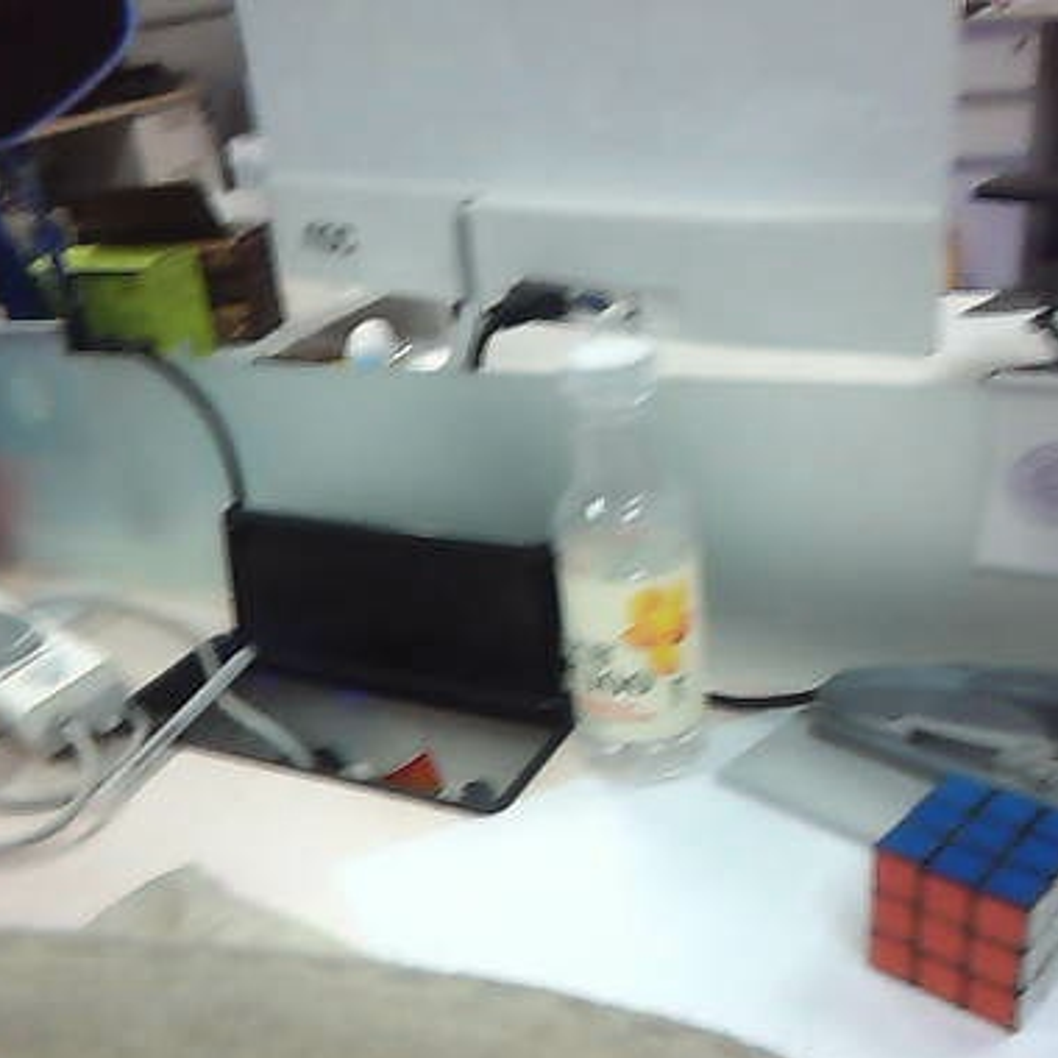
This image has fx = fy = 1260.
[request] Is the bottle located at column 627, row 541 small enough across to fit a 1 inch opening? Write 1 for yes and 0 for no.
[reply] 0
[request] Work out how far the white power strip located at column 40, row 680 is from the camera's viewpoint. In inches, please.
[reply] Close to 26.9 inches.
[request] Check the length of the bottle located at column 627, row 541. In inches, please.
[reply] About 8.2 inches.
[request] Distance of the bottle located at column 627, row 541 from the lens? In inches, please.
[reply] I'd estimate 21.7 inches.
